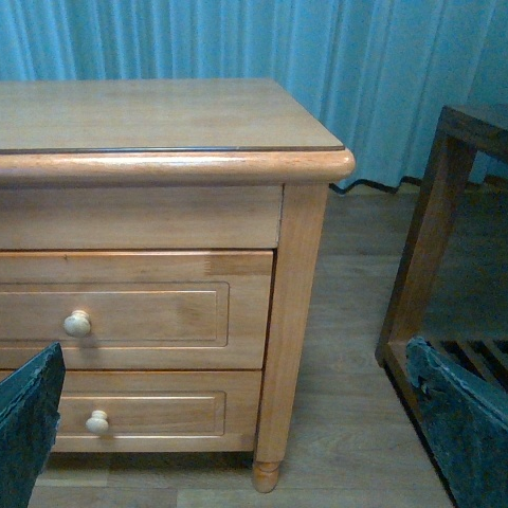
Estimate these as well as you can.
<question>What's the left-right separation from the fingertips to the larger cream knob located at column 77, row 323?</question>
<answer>11.9 cm to the left</answer>
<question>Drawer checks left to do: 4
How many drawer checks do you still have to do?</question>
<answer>I still have 4 drawer checks left to do.</answer>
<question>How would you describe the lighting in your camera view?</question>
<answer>Fairly dim, with a cool tint</answer>
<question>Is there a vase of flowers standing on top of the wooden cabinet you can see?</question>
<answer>No, there is no vase of flowers on the part of the cabinet top in view.</answer>
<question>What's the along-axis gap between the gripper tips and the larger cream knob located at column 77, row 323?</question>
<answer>23.8 cm</answer>
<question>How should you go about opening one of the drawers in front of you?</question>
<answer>Grip its knob gently but firmly and pull straight out slowly, so the knob doesn't twist loose and the drawer doesn't jam.</answer>
